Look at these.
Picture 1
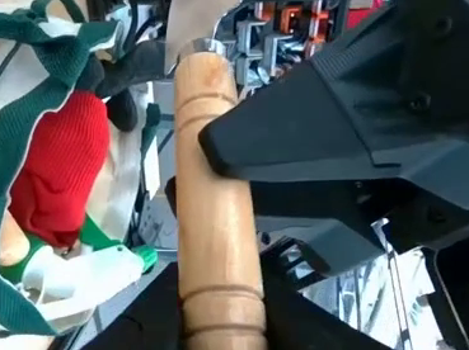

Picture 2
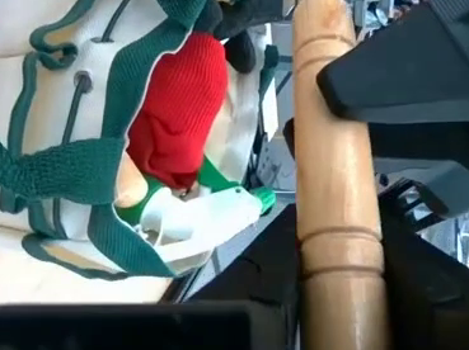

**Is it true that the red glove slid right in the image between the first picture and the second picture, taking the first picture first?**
Yes.

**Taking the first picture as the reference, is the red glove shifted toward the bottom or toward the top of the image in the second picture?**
Toward the top.

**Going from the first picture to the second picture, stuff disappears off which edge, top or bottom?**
Top.

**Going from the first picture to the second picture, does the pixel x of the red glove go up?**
Yes.

